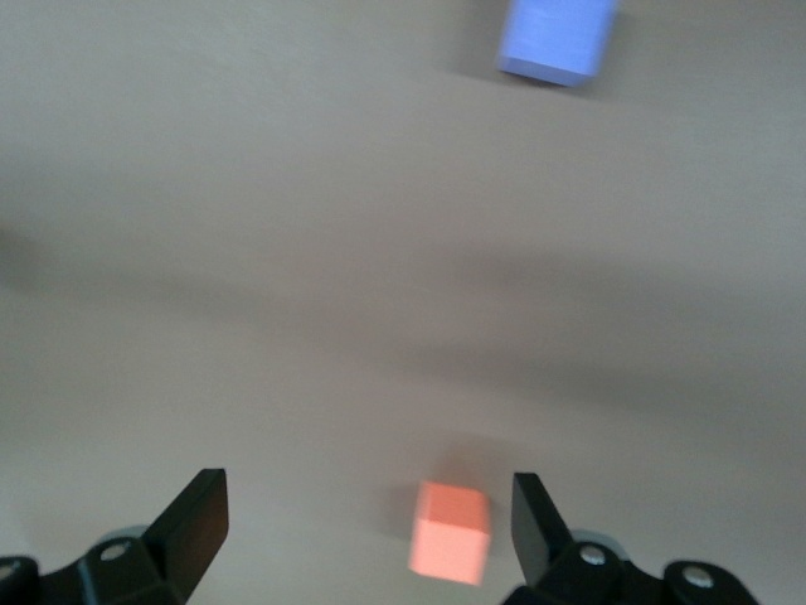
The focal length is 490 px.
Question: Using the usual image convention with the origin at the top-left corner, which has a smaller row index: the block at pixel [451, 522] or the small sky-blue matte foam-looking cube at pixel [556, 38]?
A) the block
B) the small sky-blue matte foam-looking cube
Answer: B)

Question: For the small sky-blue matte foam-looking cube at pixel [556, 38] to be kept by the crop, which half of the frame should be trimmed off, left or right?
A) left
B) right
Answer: A)

